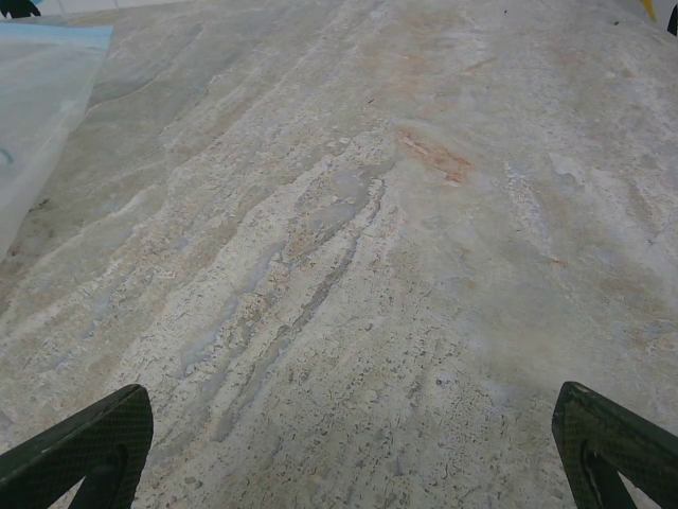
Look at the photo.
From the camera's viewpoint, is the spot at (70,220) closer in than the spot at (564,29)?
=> yes
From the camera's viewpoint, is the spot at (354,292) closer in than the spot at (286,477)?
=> no
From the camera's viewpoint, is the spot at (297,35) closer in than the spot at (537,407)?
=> no
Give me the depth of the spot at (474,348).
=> 13.8 cm
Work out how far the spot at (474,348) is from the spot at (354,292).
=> 4.7 cm
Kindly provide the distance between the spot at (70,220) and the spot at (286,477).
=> 16.3 cm
